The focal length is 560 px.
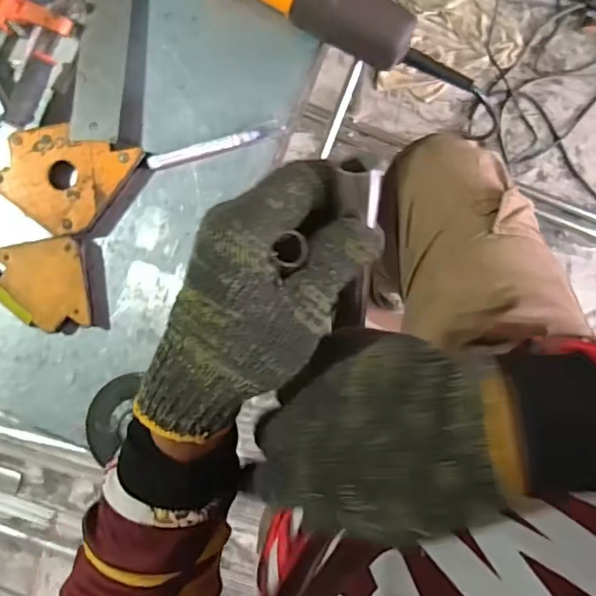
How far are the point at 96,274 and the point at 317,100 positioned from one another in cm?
85.2

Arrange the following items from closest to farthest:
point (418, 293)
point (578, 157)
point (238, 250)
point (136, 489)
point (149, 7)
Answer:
point (238, 250) < point (136, 489) < point (149, 7) < point (418, 293) < point (578, 157)

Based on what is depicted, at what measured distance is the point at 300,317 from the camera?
264 mm

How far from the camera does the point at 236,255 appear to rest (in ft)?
0.848

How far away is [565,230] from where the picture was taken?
1293 mm

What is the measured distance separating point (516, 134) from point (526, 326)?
35.98 inches

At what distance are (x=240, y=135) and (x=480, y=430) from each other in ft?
1.143

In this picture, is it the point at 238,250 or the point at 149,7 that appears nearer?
the point at 238,250

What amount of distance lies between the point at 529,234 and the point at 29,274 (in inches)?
18.83

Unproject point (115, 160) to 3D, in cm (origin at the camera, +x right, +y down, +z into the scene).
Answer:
(-16.6, -12.6, 50.2)

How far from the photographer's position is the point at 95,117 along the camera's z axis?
50.0cm

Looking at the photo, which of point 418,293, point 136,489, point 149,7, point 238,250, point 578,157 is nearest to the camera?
point 238,250

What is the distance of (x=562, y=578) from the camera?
25.8cm

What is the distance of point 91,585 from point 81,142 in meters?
0.359

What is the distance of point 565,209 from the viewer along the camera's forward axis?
129.4cm

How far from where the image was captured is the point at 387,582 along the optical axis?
0.297 m

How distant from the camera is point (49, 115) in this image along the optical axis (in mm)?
524

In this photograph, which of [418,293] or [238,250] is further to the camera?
[418,293]

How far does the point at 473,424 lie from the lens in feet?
0.828

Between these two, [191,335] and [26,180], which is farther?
[26,180]

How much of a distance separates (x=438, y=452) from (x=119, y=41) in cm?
44.6

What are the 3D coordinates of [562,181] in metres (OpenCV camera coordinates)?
(0.612, -0.272, 1.284)

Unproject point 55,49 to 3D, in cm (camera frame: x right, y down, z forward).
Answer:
(-22.7, -23.3, 50.5)
